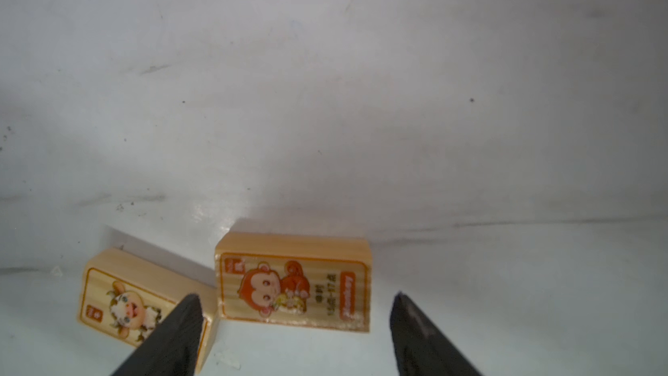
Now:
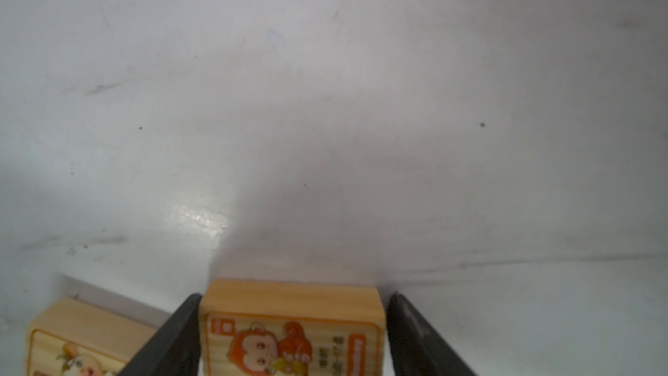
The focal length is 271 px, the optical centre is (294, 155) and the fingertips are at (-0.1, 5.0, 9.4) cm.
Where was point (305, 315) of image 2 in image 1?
[303, 255]
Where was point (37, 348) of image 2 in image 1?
[92, 285]
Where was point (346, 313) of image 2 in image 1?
[338, 253]
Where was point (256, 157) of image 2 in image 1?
[278, 127]
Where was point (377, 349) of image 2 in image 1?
[365, 285]
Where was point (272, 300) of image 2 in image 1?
[278, 245]
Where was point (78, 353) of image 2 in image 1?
[124, 290]
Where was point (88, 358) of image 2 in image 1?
[132, 294]
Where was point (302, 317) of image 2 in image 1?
[301, 256]
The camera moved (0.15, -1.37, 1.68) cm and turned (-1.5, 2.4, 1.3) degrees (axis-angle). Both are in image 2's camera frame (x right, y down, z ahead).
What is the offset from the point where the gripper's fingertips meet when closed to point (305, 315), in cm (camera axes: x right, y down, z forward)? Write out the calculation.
Match in image 1: (303, 255)
Lens distortion: small
Corrected for the turn = (303, 255) rotated by (1.5, -2.4, -1.3) degrees = (294, 247)
Shift in y = 247 - 315 = -68 px
Pixels from centre = 247 - 155 = 92 px
Depth = (focal length * move down - pixels from centre * move ahead) / shift = (271 * (-1.37) - 92 * 1.68) / (-68) = (-371.27 - 154.56) / (-68) = -525.83 / (-68) = 7.7 cm
Right of the camera ≈ 0.3 cm
Down from the camera ≈ 4.3 cm
From the fingertips = (right, down, depth) - fingertips = (0.3, 4.3, 7.7) - (-0.1, 5.0, 9.4) = (0.4, -0.7, -1.7) cm
Between the fingers? maybe
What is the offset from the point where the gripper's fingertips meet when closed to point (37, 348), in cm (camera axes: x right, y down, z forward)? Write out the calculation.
Match in image 1: (92, 285)
Lens distortion: small
Corrected for the turn = (92, 285) rotated by (1.5, -2.4, -1.3) degrees = (80, 285)
Shift in y = 285 - 348 = -63 px
Pixels from centre = 285 - 155 = 130 px
Depth = (focal length * move down - pixels from centre * move ahead) / shift = (271 * (-1.37) - 130 * 1.68) / (-63) = (-371.27 - 218.4) / (-63) = -589.67 / (-63) = 9.4 cm
Right of the camera ≈ -8.9 cm
Down from the camera ≈ 6.3 cm
From the fingertips = (right, down, depth) - fingertips = (-8.9, 6.3, 9.4) - (-0.1, 5.0, 9.4) = (-8.8, 1.3, 0.0) cm
Between the fingers? no
